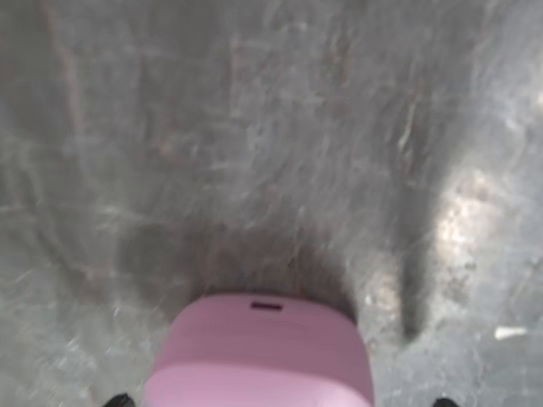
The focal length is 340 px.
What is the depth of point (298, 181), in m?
0.075
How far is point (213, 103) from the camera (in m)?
0.067
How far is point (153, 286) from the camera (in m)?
0.100
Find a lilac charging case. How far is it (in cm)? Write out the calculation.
Location: (259, 381)
Edge pixels: (155, 364), (372, 384)
Apparent size = sqrt((372 - 155)^2 + (384 - 364)^2) = 218 px
True size: about 5.3 cm
Distance = focal length * true size / apparent size = 340 * 5.3 / 218 = 8.3 cm
